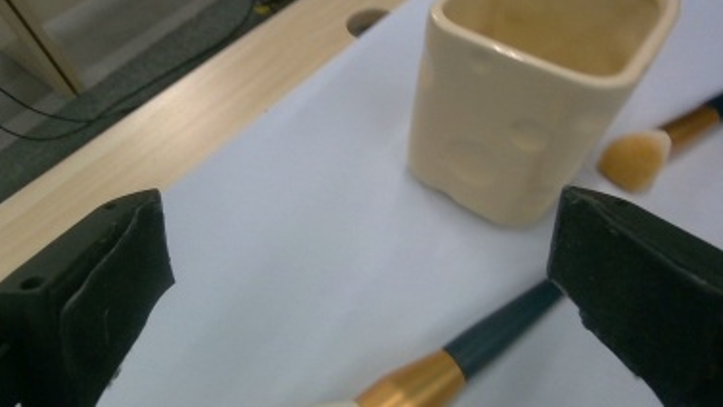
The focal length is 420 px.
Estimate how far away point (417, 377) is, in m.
0.170
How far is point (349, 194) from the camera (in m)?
0.250
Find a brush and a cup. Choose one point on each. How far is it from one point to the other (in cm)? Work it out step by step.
Brush: at (637, 154), depth ≈ 22.7 cm
Cup: at (549, 27), depth ≈ 21.1 cm
Offset in the image plane ≈ 8.7 cm
Depth offset = 22.7 - 21.1 = 1.6 cm
Distance = √(offset in the image plane² + depth offset²) = √(8.7² + 1.6²) = 8.8 cm
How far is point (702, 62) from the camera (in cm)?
29.5
